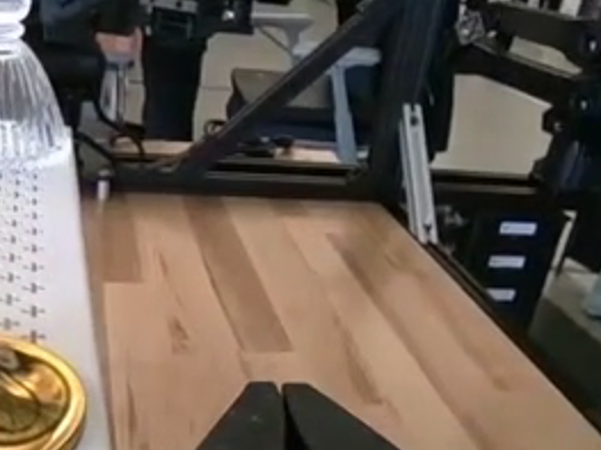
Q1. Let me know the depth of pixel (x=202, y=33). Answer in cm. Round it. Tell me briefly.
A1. 61 cm from the camera.

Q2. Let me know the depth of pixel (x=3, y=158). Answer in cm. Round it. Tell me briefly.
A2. 36 cm from the camera.

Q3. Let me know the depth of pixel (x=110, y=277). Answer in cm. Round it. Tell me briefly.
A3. 61 cm from the camera.

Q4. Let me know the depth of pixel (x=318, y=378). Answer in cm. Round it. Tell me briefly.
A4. 51 cm from the camera.

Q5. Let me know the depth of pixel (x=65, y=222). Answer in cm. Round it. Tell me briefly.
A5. 31 cm from the camera.

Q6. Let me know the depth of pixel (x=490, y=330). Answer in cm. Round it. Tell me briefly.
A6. 63 cm from the camera.

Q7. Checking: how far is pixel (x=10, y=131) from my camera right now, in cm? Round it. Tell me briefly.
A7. 36 cm from the camera.

